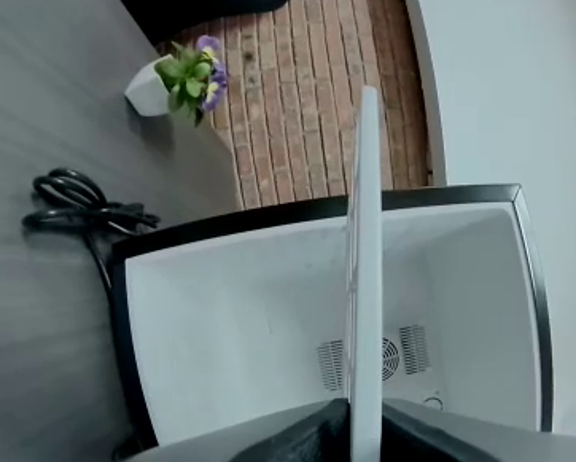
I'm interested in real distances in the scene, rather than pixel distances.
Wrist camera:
Point (228, 86) and point (253, 328) sit about 79cm from each other.
The picture puts point (174, 300) at a depth of 27cm.
Looking at point (228, 86) and point (179, 429), the camera sits closer to point (179, 429).
distance from point (174, 300) to point (179, 429) is roughly 15cm
Straight-line distance, point (476, 333) to point (323, 305): 24cm.
